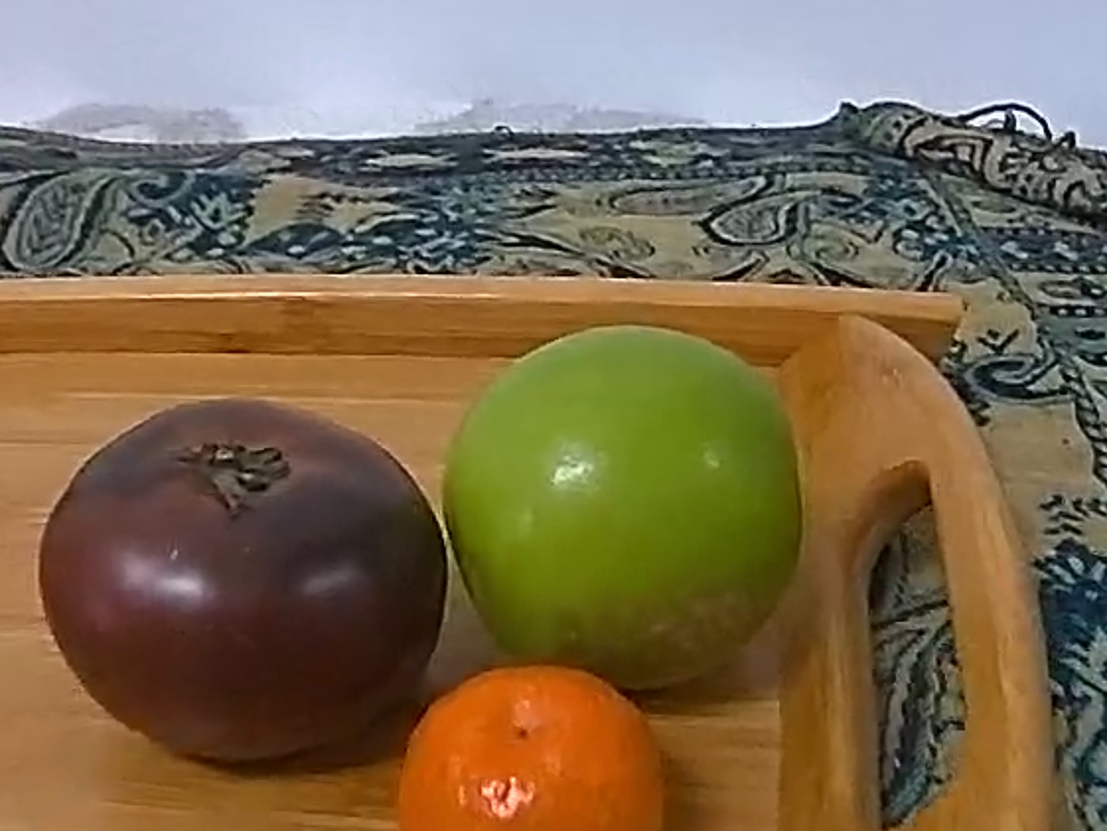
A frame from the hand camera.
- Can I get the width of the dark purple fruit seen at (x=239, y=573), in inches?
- The real-world width of the dark purple fruit seen at (x=239, y=573) is close to 2.5 inches.
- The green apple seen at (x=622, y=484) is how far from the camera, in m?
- The green apple seen at (x=622, y=484) is at a depth of 0.215 metres.
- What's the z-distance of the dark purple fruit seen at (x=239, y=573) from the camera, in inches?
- The dark purple fruit seen at (x=239, y=573) sits 8.6 inches from the camera.
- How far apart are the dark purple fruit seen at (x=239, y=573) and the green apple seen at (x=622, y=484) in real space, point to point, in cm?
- The segment joining the dark purple fruit seen at (x=239, y=573) and the green apple seen at (x=622, y=484) has a length of 5.8 centimetres.
